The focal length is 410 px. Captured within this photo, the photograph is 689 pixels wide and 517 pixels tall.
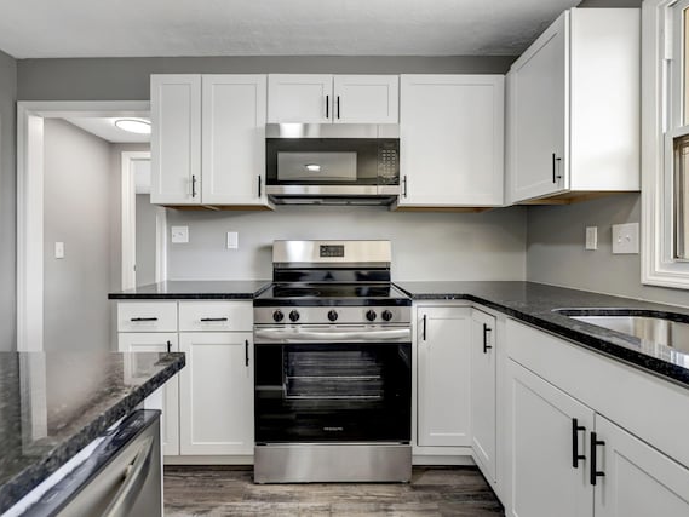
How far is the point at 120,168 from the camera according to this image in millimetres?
4124

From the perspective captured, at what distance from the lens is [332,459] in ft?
6.59

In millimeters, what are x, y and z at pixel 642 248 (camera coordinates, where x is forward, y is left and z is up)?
(1701, -1209, 39)

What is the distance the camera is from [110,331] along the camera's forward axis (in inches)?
160

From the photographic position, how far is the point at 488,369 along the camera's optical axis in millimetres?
1916

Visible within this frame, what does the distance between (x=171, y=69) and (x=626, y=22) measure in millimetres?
2409

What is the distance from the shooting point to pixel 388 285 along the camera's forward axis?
2491 millimetres

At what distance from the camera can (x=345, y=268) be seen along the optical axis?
101 inches

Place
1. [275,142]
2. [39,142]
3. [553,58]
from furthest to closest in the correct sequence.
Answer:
[39,142]
[275,142]
[553,58]

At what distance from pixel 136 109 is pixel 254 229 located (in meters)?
1.05

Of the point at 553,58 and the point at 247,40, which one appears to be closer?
the point at 553,58

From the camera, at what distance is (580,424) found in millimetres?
1155

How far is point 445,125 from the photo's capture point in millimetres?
2355

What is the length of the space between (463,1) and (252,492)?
102 inches

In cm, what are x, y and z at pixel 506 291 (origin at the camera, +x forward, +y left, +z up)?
(215, -84, -17)

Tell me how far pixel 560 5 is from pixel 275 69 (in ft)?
5.20

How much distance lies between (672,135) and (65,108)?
10.5ft

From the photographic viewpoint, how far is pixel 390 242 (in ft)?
8.60

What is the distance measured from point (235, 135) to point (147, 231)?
200 inches

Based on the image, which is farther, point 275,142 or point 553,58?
point 275,142

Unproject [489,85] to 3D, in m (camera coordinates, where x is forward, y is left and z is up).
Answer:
(2.35, -0.82, 0.98)

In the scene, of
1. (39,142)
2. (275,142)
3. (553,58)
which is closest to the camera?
(553,58)
